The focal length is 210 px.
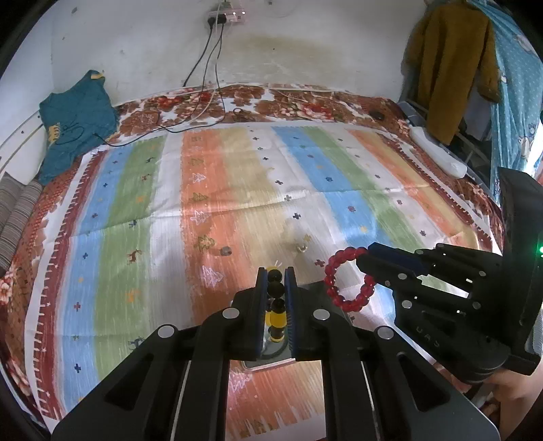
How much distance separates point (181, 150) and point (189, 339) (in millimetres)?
595

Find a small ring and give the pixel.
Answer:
(301, 248)

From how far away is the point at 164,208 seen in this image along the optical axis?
0.396m

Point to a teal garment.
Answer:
(72, 119)

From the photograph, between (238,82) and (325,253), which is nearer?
(325,253)

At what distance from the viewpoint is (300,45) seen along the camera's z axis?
753mm

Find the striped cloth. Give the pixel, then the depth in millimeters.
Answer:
(237,190), 462 millimeters

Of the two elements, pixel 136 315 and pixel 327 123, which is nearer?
pixel 136 315

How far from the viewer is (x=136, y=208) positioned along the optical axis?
38.3 cm

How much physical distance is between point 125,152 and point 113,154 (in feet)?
0.171

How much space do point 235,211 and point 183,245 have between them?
129mm

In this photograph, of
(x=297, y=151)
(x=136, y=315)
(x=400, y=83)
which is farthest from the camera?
(x=400, y=83)

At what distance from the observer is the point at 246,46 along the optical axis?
71.2cm

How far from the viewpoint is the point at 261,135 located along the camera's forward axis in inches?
25.55

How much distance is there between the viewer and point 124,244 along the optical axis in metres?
0.324

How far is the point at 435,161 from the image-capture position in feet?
2.576

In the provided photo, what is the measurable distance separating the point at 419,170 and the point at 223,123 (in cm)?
80.0

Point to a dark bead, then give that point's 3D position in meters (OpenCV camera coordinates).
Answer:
(224, 251), at (-0.088, 0.048, 0.356)

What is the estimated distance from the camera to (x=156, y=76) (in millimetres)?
689

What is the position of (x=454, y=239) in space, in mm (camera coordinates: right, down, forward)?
(532, 46, 448)

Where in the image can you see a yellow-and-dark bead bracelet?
[275, 313]

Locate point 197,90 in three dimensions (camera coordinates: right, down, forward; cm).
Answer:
(-37.5, -64.0, 80.2)
